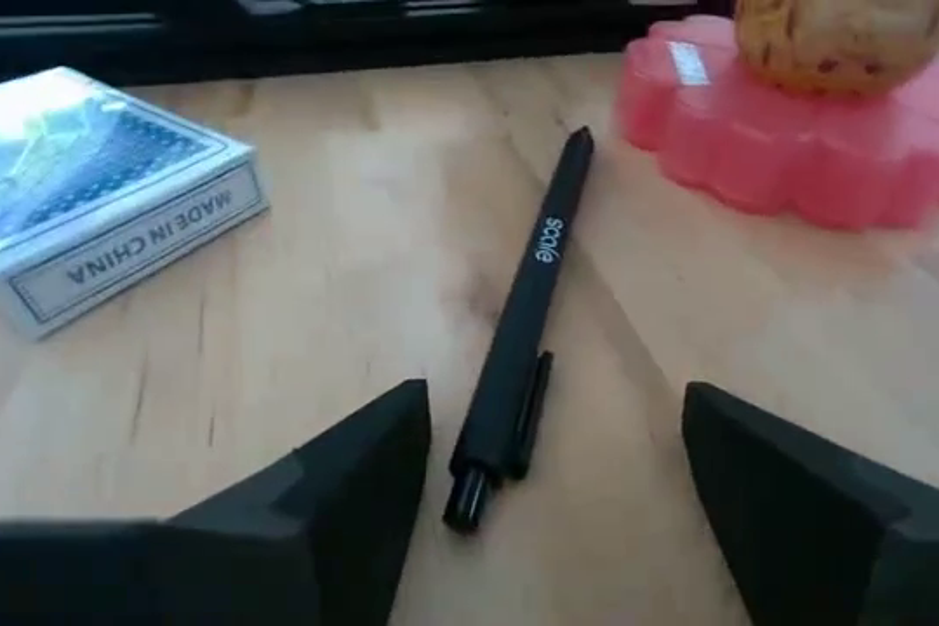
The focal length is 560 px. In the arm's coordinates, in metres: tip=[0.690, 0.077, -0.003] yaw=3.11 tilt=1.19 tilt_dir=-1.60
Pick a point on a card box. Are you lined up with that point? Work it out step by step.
Card box: pixel (86, 219)
Going straight down, the gripper lands at: (560, 406)
Error right in the image: about -0.102 m
Error up in the image: about 0.035 m
Image right, in the arm's axes = (cos(yaw), sin(yaw)) = (cos(3.11), sin(3.11)) = (-1.000, 0.032)
Image up, in the arm's axes = (-sin(yaw), cos(yaw)) = (-0.032, -1.000)
Move = error right * image right + error up * image up = -0.102 * (-1.000, 0.032) + 0.035 * (-0.032, -1.000) = (0.101, -0.038) m
Goal = tip + move = (0.690, 0.077) + (0.101, -0.038) = (0.791, 0.039) m
Length of the move = sqrt(0.101^2 + (-0.038)^2) = 0.108 m
Lined up (within 0.02 m)? 0.108 >= 0.02, so no
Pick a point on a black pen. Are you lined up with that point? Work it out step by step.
Black pen: pixel (536, 286)
Going straight down, the gripper lands at: (560, 406)
Error right in the image: about -0.003 m
Error up in the image: about 0.030 m
Image right, in the arm's axes = (cos(yaw), sin(yaw)) = (cos(3.11), sin(3.11)) = (-1.000, 0.032)
Image up, in the arm's axes = (-sin(yaw), cos(yaw)) = (-0.032, -1.000)
Move = error right * image right + error up * image up = -0.003 * (-1.000, 0.032) + 0.030 * (-0.032, -1.000) = (0.002, -0.030) m
Goal = tip + move = (0.690, 0.077) + (0.002, -0.030) = (0.692, 0.047) m
Length of the move = sqrt(0.002^2 + (-0.030)^2) = 0.030 m
Lined up (within 0.02 m)? 0.030 >= 0.02, so no
